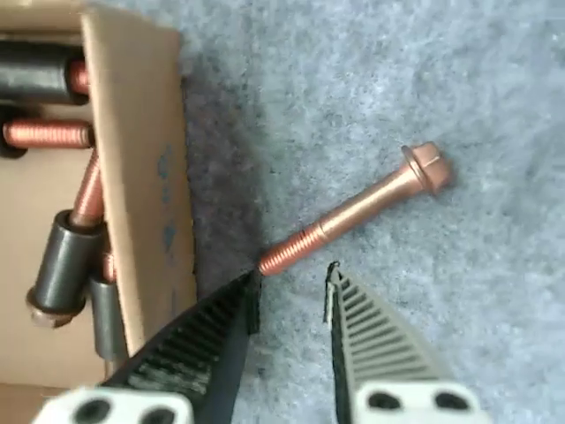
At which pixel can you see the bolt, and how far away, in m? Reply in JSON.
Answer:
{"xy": [353, 213], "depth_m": 0.134}

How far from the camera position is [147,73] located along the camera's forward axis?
0.341ft

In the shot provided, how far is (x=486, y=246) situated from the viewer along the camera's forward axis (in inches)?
5.64

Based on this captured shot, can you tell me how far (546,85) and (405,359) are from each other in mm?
96

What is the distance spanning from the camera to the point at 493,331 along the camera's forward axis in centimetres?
15.6

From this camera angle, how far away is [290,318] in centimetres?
16.2

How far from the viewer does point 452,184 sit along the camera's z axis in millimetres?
136

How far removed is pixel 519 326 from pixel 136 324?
0.457 feet

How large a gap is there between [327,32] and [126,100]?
0.066 meters

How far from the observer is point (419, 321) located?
0.157 m

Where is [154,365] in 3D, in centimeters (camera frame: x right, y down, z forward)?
(-2.7, 3.3, 8.6)

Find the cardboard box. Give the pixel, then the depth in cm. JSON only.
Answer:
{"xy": [142, 177], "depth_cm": 10.3}

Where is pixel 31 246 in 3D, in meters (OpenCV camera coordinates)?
(-0.100, 0.014, 0.159)

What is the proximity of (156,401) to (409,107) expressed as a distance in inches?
4.28

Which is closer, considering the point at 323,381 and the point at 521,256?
the point at 521,256

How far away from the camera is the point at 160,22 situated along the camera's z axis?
127 mm

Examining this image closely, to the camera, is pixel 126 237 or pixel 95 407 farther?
pixel 126 237

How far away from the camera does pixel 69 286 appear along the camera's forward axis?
0.481ft

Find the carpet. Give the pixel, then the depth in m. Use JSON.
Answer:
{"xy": [468, 79], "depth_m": 0.124}

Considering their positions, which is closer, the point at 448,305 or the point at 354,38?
the point at 354,38
